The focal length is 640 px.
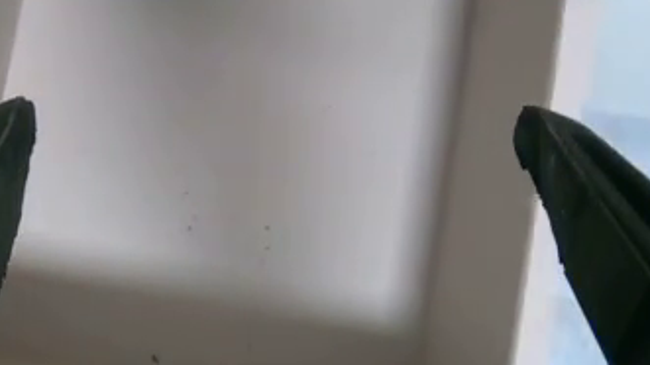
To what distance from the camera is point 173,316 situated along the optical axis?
1.450 ft

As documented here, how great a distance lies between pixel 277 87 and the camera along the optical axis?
466mm

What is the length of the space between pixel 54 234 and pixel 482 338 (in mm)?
284

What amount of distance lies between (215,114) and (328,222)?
0.113 meters

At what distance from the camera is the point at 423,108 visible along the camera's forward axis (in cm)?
48.0

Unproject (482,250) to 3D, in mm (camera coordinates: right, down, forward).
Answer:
(93, 40, 411)

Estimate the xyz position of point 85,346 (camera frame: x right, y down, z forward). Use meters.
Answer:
(-0.163, 0.112, 0.427)

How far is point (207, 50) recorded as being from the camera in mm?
456

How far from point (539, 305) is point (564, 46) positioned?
0.452ft

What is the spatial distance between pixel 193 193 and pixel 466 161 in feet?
0.620

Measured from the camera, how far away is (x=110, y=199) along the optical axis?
17.34 inches

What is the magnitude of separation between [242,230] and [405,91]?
0.513 feet

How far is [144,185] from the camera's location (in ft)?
1.463

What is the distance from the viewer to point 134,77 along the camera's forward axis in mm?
444

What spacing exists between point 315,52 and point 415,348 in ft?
0.726

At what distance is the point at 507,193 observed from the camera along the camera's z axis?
38.6cm

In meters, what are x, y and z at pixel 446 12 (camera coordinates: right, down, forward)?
(0.088, -0.126, 0.482)

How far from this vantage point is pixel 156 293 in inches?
17.38
